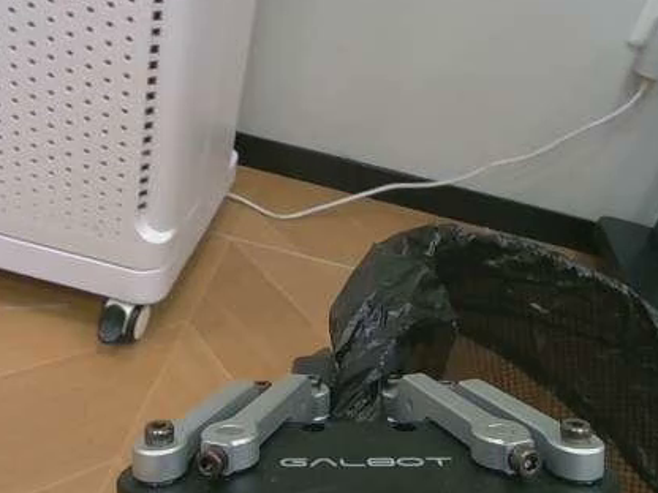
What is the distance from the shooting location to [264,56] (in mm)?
1002

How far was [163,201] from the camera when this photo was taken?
0.598 metres

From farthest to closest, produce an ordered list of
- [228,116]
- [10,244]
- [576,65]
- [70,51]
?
[576,65]
[228,116]
[10,244]
[70,51]

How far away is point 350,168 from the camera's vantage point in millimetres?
1071

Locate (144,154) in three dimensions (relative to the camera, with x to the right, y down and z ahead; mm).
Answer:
(-169, -85, 564)

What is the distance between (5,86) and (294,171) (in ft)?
1.948

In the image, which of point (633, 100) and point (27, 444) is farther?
point (633, 100)

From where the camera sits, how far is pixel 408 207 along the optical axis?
1094 millimetres

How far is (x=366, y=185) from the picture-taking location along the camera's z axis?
1.081 metres

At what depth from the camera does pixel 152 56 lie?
0.513 metres

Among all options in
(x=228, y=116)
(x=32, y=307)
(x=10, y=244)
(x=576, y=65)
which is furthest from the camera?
(x=576, y=65)

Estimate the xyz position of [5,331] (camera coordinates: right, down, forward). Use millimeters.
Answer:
(-342, 89, 651)

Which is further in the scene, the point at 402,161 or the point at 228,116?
the point at 402,161

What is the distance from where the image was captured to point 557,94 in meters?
0.971

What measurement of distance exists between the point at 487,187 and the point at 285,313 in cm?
47.2

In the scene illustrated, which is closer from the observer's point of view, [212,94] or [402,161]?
[212,94]

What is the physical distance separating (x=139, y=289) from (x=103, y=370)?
0.300 ft

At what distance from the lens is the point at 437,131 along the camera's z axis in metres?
1.029

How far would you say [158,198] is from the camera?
59.4 centimetres

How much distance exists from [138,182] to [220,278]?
26.0 cm

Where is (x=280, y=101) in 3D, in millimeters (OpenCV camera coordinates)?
(-81, -243, 1038)

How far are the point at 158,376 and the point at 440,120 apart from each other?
619 mm

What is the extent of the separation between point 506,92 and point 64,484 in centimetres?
81.2
